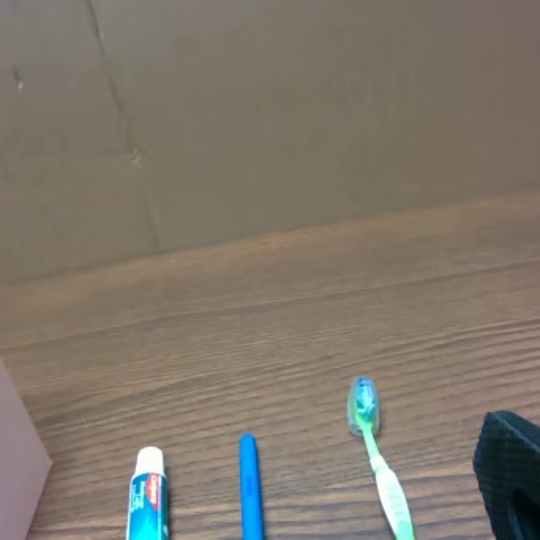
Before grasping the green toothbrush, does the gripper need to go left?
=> no
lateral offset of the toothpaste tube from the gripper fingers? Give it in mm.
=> left 46 mm
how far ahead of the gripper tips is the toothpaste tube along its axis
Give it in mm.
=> about 141 mm
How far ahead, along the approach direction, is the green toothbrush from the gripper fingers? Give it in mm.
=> about 184 mm
